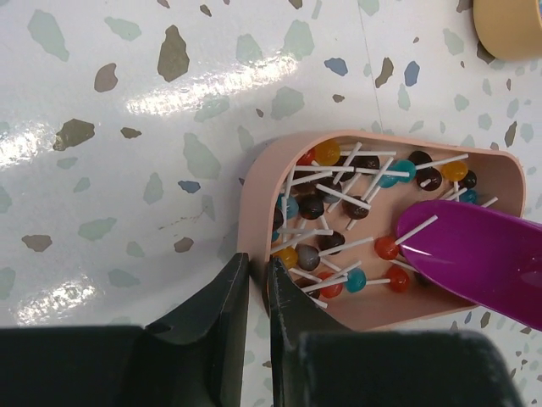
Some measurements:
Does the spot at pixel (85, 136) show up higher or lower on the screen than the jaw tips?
higher

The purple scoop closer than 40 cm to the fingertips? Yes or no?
yes

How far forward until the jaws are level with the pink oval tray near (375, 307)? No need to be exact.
1 cm

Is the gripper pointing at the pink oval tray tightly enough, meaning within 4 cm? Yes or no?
no

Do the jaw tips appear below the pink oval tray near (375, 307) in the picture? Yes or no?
no

